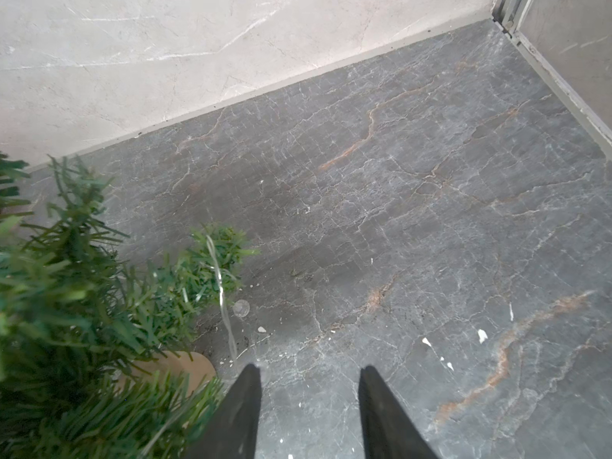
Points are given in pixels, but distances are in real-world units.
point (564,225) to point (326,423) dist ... 289 mm
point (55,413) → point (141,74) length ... 412 mm
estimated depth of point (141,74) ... 388 mm
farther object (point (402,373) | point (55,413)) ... point (402,373)
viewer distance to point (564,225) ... 246 mm
